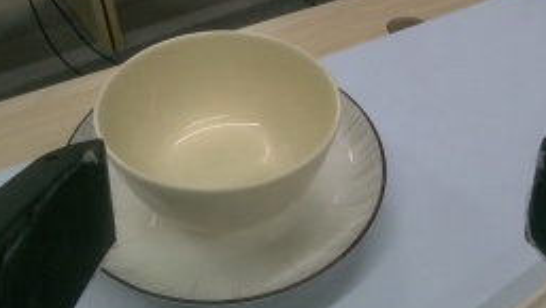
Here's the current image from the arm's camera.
The camera is separated from the bowl seen at (215,126) by 0.307 m.
Straight-line distance, the surface at (328,130) to the bowl seen at (215,126): 0.101 m.
The distance separating the surface at (149,1) and the surface at (173,7) is roughly 0.095 m.
Depth comparison of the surface at (173,7) and the surface at (168,60): the farther is the surface at (173,7).
Measured from the camera, the surface at (328,130) is 0.230 m away.
Seen from the camera, the surface at (149,1) lies at a depth of 1.610 m.
